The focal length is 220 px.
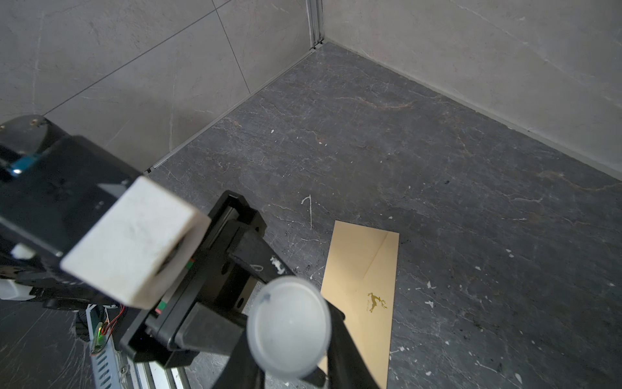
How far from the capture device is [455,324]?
0.992 ft

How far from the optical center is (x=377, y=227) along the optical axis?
38.4 cm

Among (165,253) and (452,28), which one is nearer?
(165,253)

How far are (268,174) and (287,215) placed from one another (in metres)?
0.106

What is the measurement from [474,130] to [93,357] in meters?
0.801

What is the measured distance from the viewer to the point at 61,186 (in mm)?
61

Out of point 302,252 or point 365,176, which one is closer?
point 302,252

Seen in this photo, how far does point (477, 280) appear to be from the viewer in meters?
0.320

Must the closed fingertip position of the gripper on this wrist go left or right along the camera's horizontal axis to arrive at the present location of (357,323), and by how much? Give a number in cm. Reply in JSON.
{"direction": "right", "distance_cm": 9.1}

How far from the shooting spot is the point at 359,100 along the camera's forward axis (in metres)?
0.532

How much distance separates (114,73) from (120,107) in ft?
0.230

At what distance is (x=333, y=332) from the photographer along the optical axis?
0.238ft

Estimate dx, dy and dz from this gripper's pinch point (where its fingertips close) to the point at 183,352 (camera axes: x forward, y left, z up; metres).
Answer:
(0.033, 0.066, -0.036)

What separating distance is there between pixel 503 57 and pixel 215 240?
55.8 centimetres

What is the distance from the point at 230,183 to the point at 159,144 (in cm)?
29.4

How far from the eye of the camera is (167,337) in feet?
0.363

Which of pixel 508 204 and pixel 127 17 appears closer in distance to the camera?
pixel 508 204

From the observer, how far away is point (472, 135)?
42.7 cm

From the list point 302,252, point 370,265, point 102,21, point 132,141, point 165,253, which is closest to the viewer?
point 165,253

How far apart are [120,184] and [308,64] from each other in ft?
2.229

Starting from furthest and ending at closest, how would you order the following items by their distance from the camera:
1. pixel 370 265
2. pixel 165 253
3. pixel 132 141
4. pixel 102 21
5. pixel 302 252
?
pixel 132 141
pixel 102 21
pixel 302 252
pixel 370 265
pixel 165 253

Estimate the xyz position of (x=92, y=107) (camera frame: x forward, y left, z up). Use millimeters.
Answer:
(489, 460, 183)

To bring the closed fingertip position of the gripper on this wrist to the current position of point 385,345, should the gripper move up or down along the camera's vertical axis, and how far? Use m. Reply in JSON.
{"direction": "down", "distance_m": 0.148}

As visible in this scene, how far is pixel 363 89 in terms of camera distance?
54.6 cm

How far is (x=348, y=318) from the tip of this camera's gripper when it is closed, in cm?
27.7

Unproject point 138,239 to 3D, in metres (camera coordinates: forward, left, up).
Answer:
(0.062, 0.045, -0.012)

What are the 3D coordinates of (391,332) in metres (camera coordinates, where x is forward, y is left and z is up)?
(0.312, -0.136, -0.186)
